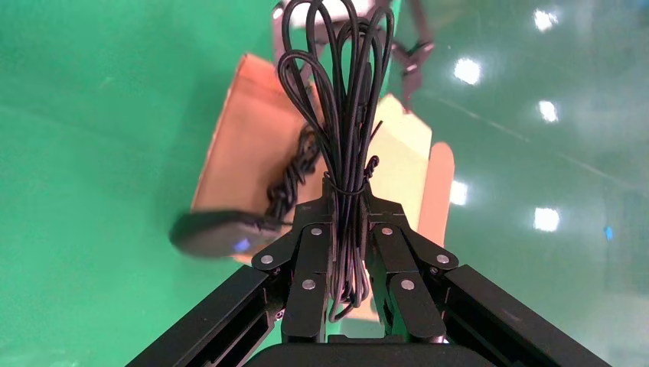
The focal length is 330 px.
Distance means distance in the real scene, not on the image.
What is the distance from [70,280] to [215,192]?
0.167 m

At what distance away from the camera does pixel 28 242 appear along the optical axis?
0.322 m

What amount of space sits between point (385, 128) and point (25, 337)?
1.573 ft

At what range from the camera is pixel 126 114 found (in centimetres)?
37.7

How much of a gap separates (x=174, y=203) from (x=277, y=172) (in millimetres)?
128

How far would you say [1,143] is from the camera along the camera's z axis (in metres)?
0.323

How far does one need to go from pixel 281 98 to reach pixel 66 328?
13.57 inches

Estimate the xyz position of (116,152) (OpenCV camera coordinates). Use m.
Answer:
(-0.232, -0.038, 0.366)

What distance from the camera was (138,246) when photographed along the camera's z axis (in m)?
0.362

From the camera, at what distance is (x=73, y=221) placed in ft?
1.114

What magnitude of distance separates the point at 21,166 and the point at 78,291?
0.448 feet

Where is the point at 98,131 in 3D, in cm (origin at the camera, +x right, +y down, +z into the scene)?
(-24.9, -6.0, 36.1)

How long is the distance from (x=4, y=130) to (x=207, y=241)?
0.731ft

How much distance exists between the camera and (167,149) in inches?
15.32

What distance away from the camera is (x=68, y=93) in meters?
0.354

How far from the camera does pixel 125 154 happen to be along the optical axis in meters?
0.369

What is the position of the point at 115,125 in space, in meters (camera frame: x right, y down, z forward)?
(-0.236, -0.070, 0.370)

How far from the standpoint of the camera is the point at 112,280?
0.347m
